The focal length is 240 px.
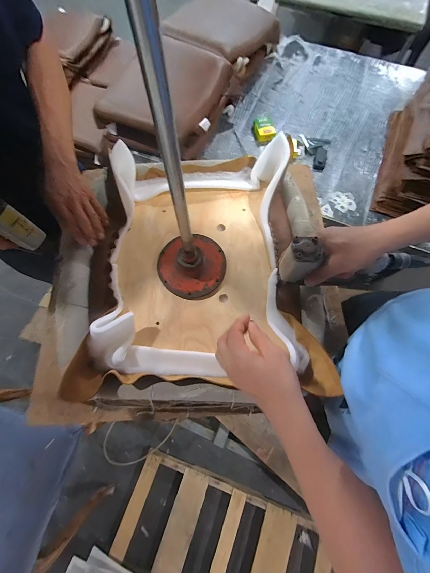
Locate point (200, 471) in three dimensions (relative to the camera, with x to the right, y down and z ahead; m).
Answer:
(-0.079, 0.985, 1.281)

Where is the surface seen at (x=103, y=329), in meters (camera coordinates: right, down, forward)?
(-0.193, 0.074, 0.419)

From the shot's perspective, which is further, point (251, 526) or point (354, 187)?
point (251, 526)

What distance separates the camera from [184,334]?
0.489 meters

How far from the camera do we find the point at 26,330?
4.800 ft

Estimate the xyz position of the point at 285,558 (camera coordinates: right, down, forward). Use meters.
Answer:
(0.360, 1.399, 1.240)

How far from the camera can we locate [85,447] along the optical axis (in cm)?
135.5

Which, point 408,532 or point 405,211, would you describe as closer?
point 408,532

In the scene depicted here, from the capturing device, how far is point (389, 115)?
1150mm

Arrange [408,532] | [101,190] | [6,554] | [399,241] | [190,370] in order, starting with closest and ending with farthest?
[408,532] → [399,241] → [190,370] → [101,190] → [6,554]

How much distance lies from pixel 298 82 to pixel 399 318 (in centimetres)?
143.8

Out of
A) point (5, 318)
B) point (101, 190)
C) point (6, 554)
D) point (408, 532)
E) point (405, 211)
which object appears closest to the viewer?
point (408, 532)

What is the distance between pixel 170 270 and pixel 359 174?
1.013 meters

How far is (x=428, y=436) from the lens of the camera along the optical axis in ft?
0.586

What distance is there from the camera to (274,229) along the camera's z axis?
1.811 feet

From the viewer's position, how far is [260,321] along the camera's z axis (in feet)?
1.605

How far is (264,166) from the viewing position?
575mm

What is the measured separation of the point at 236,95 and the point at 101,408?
131.3 centimetres

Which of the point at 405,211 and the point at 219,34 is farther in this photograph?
the point at 219,34

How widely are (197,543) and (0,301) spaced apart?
1.858 meters

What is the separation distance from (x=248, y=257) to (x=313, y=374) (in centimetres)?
26.4

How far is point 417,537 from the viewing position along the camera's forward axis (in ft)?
0.564

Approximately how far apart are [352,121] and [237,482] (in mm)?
1929
